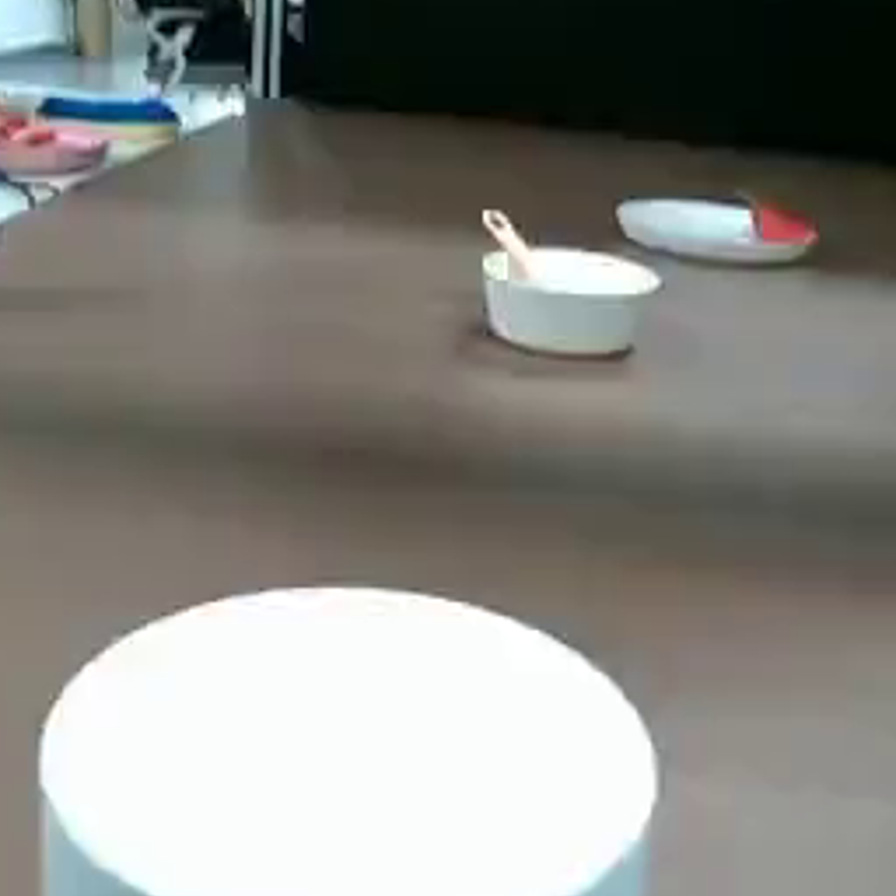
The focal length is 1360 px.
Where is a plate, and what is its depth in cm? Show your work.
Location: (677, 225)
Opposite edges: (619, 222), (818, 242)
Span in the image = sqrt((818 - 619)**2 + (242 - 222)**2) = 200 px
Real span ~ 17.9 cm
Depth = focal length * real span / span in the image = 1360 * 17.9 / 200 = 121.7 cm
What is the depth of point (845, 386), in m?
0.864
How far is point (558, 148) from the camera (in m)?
1.729
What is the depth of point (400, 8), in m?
1.891
